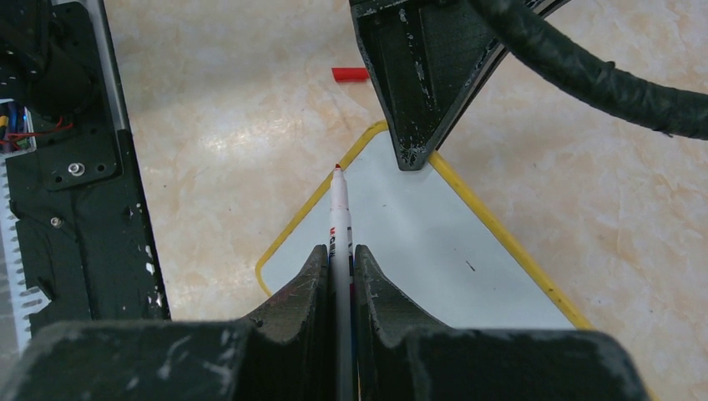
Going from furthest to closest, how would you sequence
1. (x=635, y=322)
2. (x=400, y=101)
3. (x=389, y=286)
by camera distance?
(x=635, y=322) > (x=400, y=101) > (x=389, y=286)

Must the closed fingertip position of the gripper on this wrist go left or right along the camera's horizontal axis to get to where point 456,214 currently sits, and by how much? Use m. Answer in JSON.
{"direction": "right", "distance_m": 0.060}

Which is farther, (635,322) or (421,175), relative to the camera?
(635,322)

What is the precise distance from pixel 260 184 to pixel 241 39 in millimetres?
165

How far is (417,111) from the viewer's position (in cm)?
16.8

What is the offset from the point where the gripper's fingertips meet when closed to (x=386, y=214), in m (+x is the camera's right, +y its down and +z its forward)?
(0.024, -0.014, 0.075)

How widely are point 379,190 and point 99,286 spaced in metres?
0.30

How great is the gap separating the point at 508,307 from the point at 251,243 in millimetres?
245

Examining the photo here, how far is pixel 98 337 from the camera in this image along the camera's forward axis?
3.3 centimetres

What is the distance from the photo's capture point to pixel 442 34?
0.15 metres

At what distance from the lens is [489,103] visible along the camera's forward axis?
15.51 inches

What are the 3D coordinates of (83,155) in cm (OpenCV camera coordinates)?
(-26.9, -4.7, 35.3)

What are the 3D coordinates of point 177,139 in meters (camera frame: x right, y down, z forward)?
(-0.183, -0.066, 0.371)

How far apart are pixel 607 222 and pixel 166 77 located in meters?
0.49

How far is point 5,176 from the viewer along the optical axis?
35.1 centimetres

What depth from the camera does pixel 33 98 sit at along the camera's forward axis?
1.042ft

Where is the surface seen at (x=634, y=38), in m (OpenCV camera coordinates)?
(0.327, -0.192, 0.417)

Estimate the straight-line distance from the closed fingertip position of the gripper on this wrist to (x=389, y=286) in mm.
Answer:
54

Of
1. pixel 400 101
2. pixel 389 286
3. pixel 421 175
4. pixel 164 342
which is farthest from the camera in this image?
pixel 421 175

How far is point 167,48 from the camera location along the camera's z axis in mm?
388

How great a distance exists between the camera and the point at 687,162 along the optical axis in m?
0.39

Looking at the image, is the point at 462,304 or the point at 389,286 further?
the point at 462,304

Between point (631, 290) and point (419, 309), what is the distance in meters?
0.40

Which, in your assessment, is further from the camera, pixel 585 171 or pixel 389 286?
pixel 585 171

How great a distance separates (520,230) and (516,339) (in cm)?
37.3

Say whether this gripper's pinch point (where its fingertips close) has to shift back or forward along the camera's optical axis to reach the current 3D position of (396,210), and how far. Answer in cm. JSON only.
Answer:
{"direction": "forward", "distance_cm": 7.1}

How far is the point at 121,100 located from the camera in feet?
1.24
